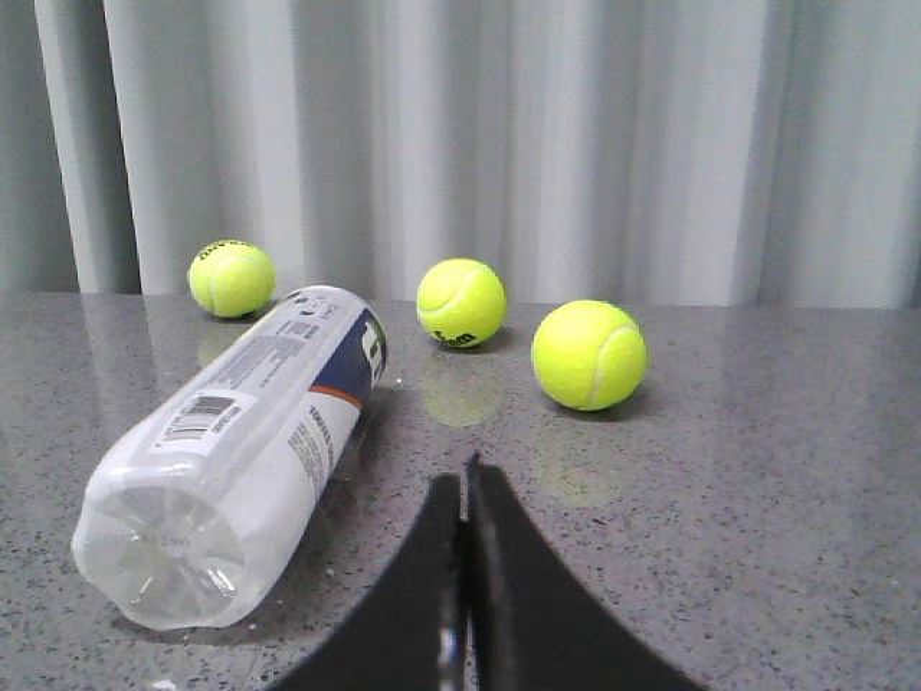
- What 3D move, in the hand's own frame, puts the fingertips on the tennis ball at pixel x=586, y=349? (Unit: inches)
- Move 2.7 in to the right, 3.1 in down and 10.7 in forward.
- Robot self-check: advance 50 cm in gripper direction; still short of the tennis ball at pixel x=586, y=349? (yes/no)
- no
